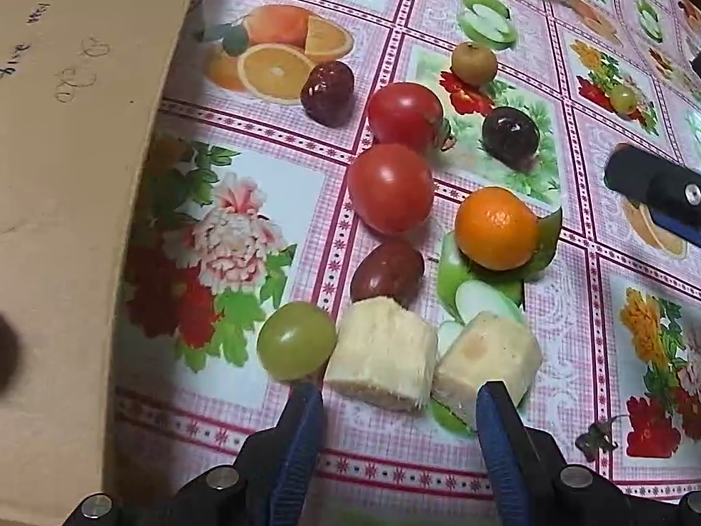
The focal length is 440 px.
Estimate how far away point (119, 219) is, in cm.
13.1
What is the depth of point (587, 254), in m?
0.208
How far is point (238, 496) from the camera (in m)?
0.072
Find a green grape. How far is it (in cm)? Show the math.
Location: (297, 340)
Opposite edges: (276, 380), (314, 304)
Apparent span = sqrt((314 - 276)**2 + (380 - 304)**2) = 85 px
Real span ~ 2.6 cm
Depth = focal length * real span / apparent span = 440 * 2.6 / 85 = 13.5 cm
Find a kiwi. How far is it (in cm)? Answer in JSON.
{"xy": [474, 63], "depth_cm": 21.9}
